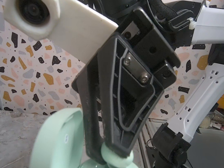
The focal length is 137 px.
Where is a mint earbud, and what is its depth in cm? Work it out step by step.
Position in the image: (122, 162)
Endpoints: (101, 153), (132, 162)
Apparent size = sqrt((132 - 101)**2 + (162 - 153)**2) = 32 px
Physical size ~ 1.9 cm
Distance = focal length * physical size / apparent size = 137 * 1.9 / 32 = 8.1 cm
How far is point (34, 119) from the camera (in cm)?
61.5
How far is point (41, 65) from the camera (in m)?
0.636
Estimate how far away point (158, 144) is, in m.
0.384
